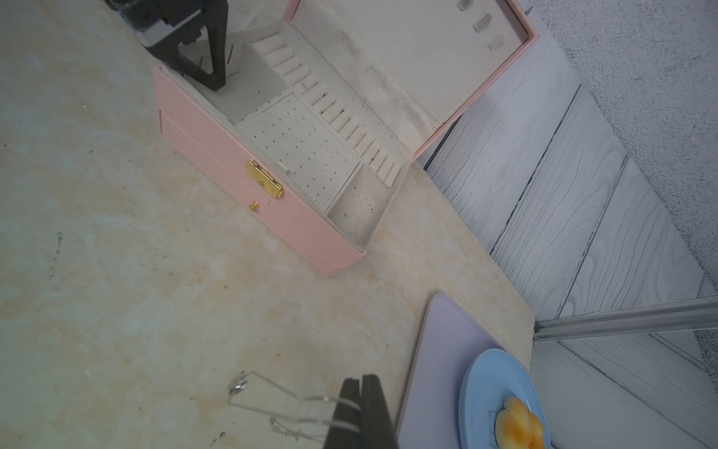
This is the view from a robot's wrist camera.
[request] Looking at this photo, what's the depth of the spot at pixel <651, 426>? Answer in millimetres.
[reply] 374 mm
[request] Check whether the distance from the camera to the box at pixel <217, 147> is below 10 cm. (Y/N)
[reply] N
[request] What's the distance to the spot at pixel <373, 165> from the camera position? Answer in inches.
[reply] 12.2 in
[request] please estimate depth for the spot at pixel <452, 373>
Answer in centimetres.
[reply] 35.5 cm
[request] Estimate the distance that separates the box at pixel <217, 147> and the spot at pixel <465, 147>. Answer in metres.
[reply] 0.409 m
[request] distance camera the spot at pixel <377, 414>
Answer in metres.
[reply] 0.072 m
